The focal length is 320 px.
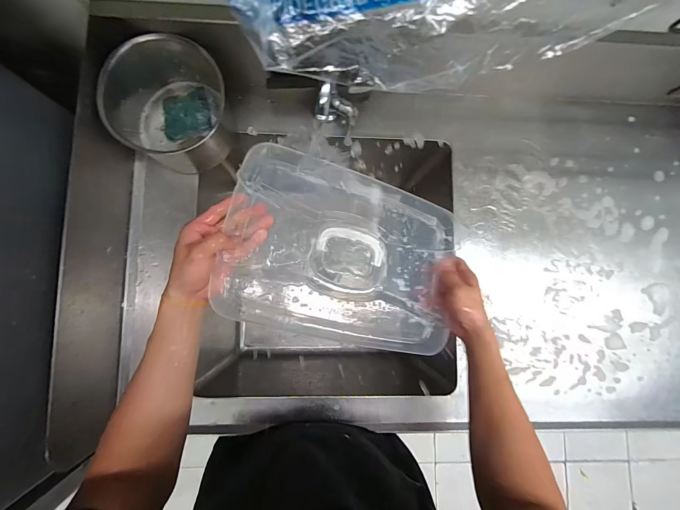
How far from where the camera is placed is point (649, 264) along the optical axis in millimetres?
658

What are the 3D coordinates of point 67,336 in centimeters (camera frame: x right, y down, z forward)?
(-38.9, 11.7, 44.6)

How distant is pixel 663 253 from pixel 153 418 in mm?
975

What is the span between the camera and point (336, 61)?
0.148 m

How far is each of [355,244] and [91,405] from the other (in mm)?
486

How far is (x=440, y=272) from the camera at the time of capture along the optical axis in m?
0.556

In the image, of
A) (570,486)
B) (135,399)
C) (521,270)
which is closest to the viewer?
(135,399)

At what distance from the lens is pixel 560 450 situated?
4.706 feet

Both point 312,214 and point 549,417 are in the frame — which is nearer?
point 312,214

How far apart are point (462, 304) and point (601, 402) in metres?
0.386

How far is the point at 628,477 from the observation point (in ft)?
4.696

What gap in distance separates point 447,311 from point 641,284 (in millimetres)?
453

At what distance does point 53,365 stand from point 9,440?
0.089 meters

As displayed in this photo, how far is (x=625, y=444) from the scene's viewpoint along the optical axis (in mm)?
1433

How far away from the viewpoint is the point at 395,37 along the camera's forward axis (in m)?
0.162

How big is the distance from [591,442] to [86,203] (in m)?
2.000

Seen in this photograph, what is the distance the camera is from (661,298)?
0.654 m

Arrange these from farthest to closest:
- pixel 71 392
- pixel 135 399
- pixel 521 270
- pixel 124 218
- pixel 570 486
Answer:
pixel 570 486 → pixel 521 270 → pixel 124 218 → pixel 71 392 → pixel 135 399

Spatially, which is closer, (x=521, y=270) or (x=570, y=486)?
(x=521, y=270)

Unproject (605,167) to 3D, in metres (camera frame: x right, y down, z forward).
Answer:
(0.561, -0.185, 0.671)

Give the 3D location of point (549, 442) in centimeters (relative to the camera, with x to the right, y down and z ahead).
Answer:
(95.4, 85.2, 143.7)

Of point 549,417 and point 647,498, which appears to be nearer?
point 549,417

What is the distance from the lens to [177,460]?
394 millimetres
